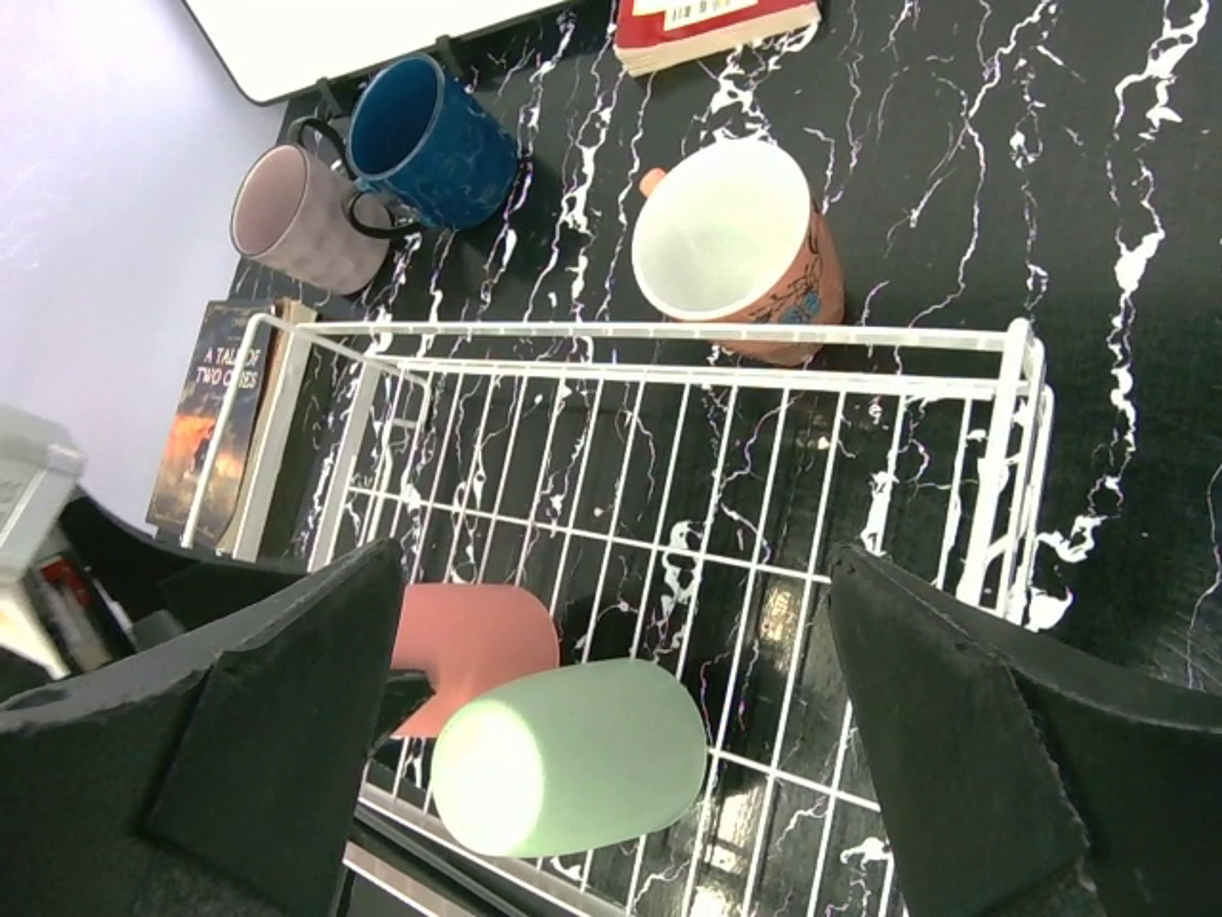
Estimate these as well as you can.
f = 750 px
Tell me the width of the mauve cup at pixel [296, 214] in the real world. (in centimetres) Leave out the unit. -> 11.7
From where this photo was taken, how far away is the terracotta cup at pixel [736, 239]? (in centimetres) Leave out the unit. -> 33.3
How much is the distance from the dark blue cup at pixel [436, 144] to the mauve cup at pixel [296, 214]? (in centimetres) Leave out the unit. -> 12.3
